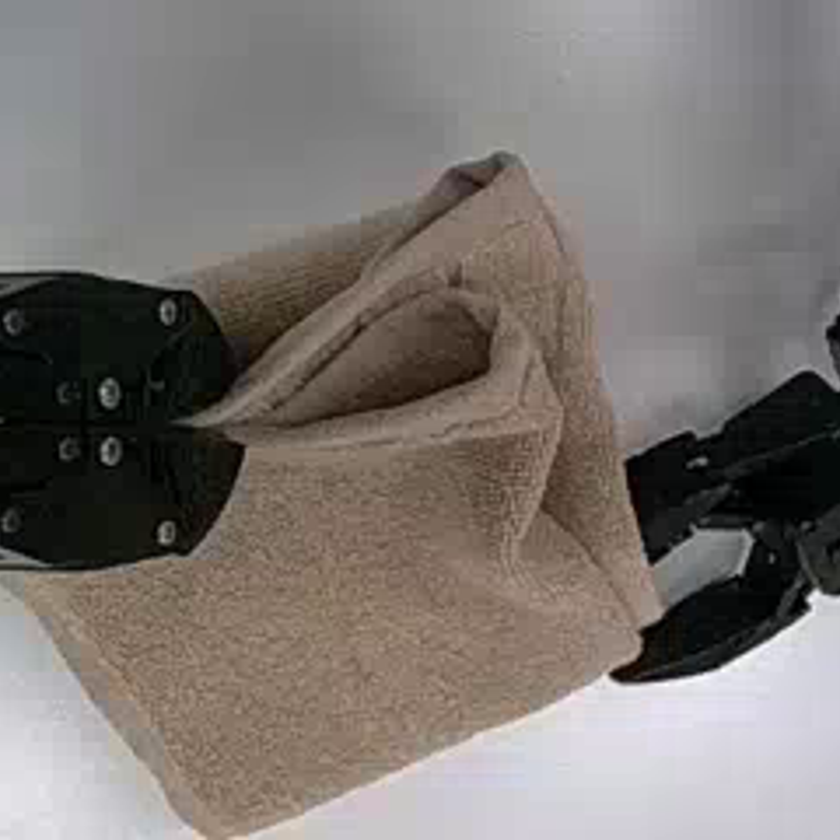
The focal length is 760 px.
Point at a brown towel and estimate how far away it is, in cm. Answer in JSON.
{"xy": [411, 589], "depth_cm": 26.1}
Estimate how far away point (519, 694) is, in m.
0.292
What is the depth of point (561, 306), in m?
0.244
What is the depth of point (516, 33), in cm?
25.4
